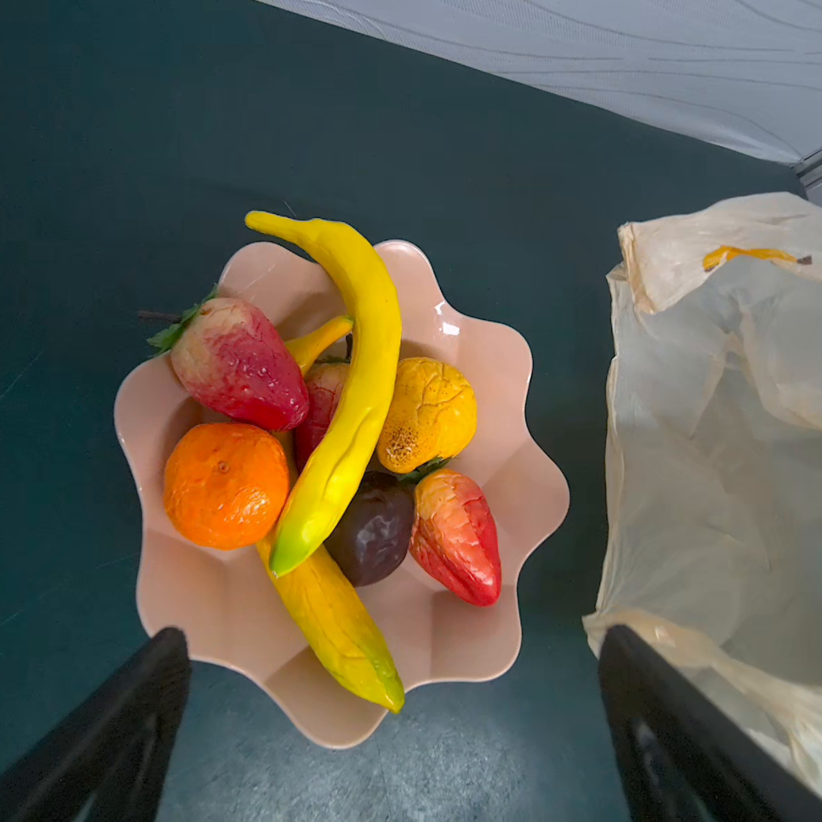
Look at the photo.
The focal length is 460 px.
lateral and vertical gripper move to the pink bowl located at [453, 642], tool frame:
right: 35 mm, down: 141 mm
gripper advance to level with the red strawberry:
138 mm
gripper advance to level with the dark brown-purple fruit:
131 mm
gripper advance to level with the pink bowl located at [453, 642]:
112 mm
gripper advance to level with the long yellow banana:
164 mm
